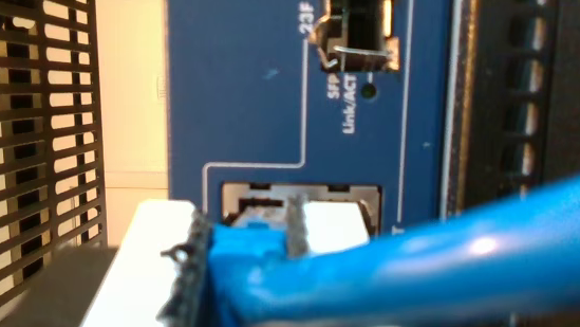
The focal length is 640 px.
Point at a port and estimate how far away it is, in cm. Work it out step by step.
Position in the image: (354, 36)
Edges: (318, 22), (392, 22)
Apparent size = 392 - 318 = 74 px
Physical size ~ 1.1 cm
Depth = focal length * physical size / apparent size = 640 * 1.1 / 74 = 9.5 cm
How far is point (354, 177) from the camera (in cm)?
10.2
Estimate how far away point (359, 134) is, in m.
0.100
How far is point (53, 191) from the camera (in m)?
0.415
